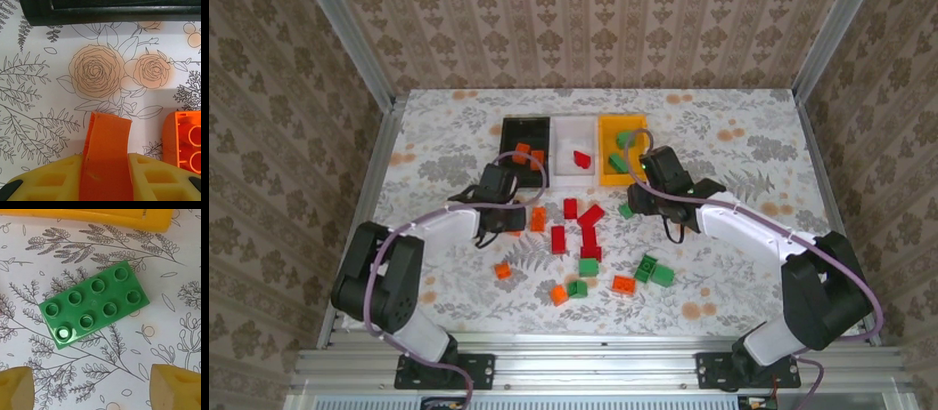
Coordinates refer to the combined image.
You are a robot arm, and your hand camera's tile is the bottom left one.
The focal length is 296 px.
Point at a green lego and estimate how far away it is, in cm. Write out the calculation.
Position in the image: (94, 303)
Opposite edges: (48, 328), (138, 281)
Size in pixels = √((138 − 48)² + (328 − 281)²) = 102 px
True size ≈ 6.3 cm
Distance = focal length × true size ÷ size in pixels = 296 × 6.3 ÷ 102 = 18.3 cm
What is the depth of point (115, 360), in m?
0.194
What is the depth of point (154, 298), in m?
0.198
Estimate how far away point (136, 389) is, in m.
0.188
